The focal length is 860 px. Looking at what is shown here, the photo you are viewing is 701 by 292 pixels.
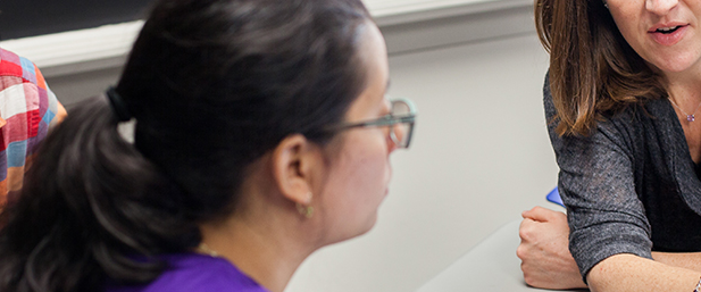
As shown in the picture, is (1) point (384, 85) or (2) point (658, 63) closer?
(1) point (384, 85)

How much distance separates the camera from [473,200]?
231 cm

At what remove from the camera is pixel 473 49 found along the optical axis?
2.16 m

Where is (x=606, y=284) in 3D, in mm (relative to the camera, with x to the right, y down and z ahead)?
(350, 190, 1166)

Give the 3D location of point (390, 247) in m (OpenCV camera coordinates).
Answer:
(0.11, 0.27, 2.28)

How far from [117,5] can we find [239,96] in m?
1.27

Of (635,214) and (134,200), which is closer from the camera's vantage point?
(134,200)

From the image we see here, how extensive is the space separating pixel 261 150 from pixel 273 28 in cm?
11

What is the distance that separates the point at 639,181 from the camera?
140 centimetres

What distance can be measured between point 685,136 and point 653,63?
0.47 feet

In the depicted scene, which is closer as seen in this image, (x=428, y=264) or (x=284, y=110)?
(x=284, y=110)

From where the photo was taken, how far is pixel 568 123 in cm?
135

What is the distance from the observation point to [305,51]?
73 cm

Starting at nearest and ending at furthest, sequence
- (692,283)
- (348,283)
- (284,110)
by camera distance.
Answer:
(284,110), (692,283), (348,283)

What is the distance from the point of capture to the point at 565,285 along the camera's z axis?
4.27 ft

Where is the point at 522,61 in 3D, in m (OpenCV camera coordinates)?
(0.45, -0.22, 2.22)

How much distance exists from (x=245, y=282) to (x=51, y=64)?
123 centimetres

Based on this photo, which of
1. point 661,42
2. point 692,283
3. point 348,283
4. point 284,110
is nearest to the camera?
point 284,110

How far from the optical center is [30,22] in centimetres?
184

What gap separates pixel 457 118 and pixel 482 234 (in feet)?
1.17

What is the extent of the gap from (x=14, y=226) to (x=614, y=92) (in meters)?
0.94

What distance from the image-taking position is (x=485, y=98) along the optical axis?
2.22 metres

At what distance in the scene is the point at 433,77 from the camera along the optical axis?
214 centimetres
